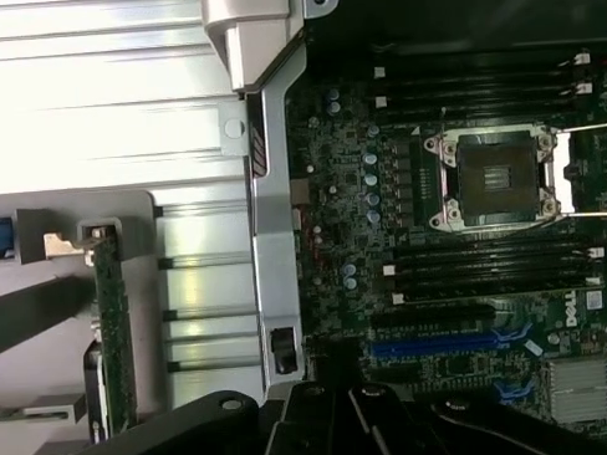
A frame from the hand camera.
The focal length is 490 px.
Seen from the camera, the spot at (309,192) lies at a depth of 35.0 centimetres.
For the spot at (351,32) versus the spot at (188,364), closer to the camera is the spot at (351,32).
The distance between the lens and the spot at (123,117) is 36.5 centimetres.
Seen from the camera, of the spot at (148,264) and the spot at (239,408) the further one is the spot at (148,264).
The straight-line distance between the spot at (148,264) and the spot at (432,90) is 24.4 centimetres.
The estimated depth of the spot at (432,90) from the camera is 34.5 centimetres.
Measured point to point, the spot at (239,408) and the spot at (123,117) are 31.5 centimetres apart.
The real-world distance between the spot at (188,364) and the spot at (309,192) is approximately 16.3 centimetres.
